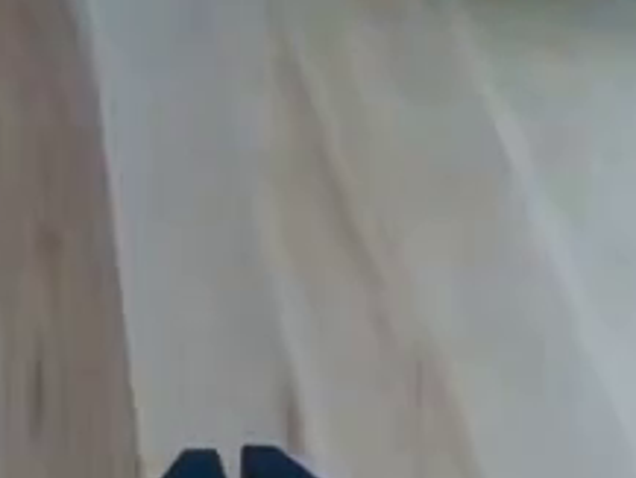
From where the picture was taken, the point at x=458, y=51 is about 364 millimetres away.
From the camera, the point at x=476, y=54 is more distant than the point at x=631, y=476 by 98 millimetres.
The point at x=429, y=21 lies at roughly 370 millimetres from the camera.
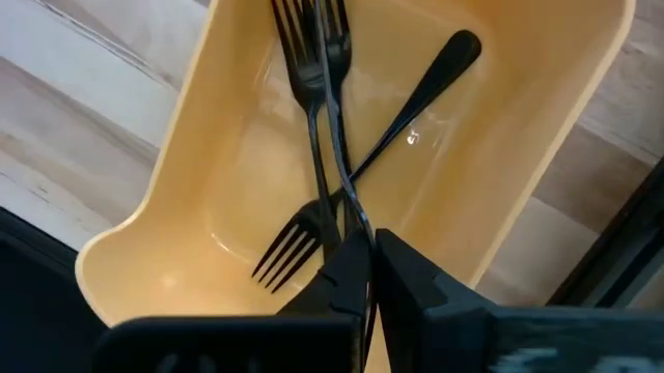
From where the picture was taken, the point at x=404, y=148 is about 189 millimetres away.
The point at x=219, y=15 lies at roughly 142 millimetres from the camera.
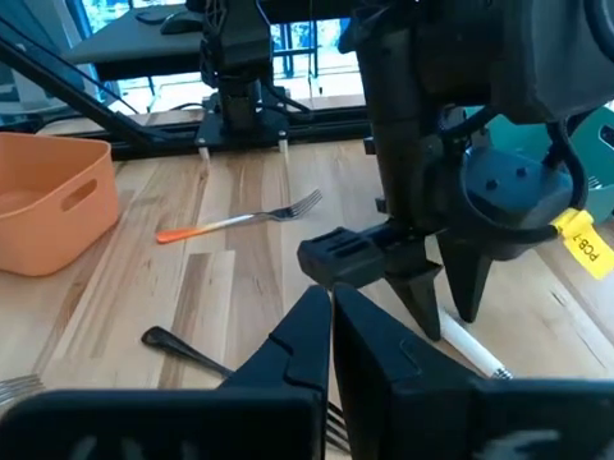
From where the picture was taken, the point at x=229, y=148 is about 556 millimetres away.
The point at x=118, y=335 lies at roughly 317 millimetres from the camera.
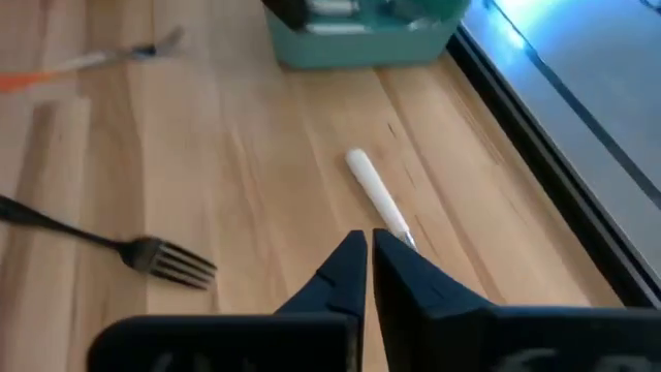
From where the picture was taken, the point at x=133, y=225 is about 240 millimetres away.
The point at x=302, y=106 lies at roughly 314 millimetres from the camera.
